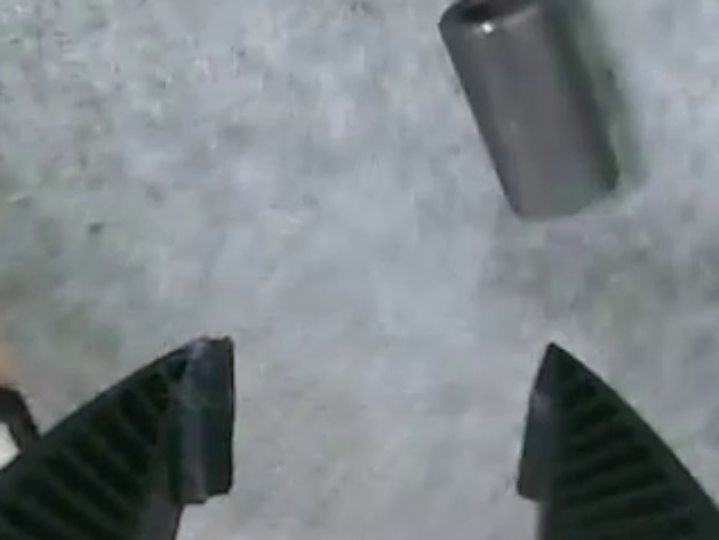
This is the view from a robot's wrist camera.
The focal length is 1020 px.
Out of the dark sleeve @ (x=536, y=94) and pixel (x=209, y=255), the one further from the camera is pixel (x=209, y=255).
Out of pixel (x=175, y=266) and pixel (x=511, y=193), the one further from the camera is pixel (x=175, y=266).
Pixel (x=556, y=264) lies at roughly 186 mm from the camera.
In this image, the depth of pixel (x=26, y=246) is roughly 203 mm.
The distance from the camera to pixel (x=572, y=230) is 182 mm.
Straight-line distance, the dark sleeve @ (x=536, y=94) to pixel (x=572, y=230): 36 mm.
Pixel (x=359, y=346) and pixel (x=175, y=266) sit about 39 mm from each other.
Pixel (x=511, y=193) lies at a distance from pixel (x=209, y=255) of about 63 mm.
